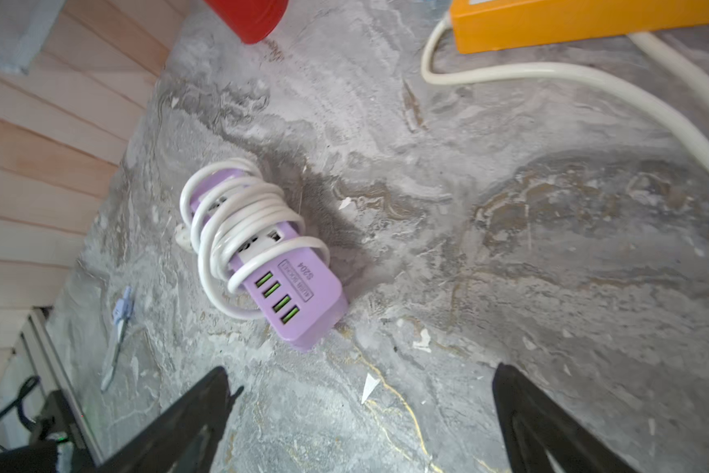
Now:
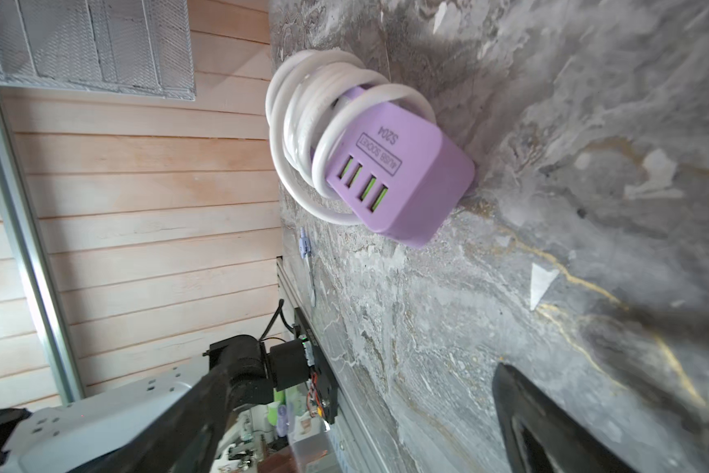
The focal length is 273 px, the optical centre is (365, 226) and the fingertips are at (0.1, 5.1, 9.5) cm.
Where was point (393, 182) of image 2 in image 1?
[305, 306]
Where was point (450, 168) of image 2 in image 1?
[339, 305]
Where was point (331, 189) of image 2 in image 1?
[244, 290]
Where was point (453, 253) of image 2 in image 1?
[317, 356]
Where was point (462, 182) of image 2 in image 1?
[340, 313]
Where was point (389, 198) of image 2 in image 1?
[299, 317]
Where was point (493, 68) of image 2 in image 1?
[368, 252]
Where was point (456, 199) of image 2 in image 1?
[334, 323]
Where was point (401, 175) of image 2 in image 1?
[312, 304]
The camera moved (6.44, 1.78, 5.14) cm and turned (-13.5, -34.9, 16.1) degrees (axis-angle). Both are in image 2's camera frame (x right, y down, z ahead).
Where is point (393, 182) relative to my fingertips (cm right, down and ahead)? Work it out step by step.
Same point in image 1: (305, 306)
Lens distortion: small
Corrected for the turn = (305, 306) rotated by (13.5, 34.9, -16.1) degrees = (493, 231)
Parallax in x = 493 - 393 = 100 px
Pixels from centre = 493 - 365 = 128 px
Depth = (focal length · move right - pixels from centre · move ahead) / parallax = (273 · 6.44 - 128 · 5.14) / 100 = (1758.12 - 657.92) / 100 = 1100.2 / 100 = 11.0 cm
Right of the camera = (x - centre x) · depth / focal length = (393 - 365) · 11.0 / 273 = 1.1 cm
Down from the camera = (y - centre y) · depth / focal length = (182 - 226) · 11.0 / 273 = -1.8 cm
Offset = (right, down, depth) - fingertips = (1.1, -1.8, 11.0) - (0.1, 5.1, 9.5) = (1.0, -6.9, 1.5) cm
Between the fingers? no
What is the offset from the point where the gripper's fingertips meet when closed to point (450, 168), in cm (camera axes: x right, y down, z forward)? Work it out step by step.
Same point in image 1: (339, 305)
Lens distortion: small
Corrected for the turn = (339, 305) rotated by (13.5, 34.9, -16.1) degrees = (533, 223)
Parallax in x = 533 - 450 = 83 px
Pixels from centre = 533 - 365 = 168 px
Depth = (focal length · move right - pixels from centre · move ahead) / parallax = (273 · 6.44 - 168 · 5.14) / 83 = (1758.12 - 863.52) / 83 = 894.6 / 83 = 10.8 cm
Right of the camera ≈ 3.3 cm
Down from the camera ≈ -2.1 cm
Offset = (right, down, depth) - fingertips = (3.3, -2.1, 10.8) - (0.1, 5.1, 9.5) = (3.2, -7.2, 1.3) cm
Between the fingers? no
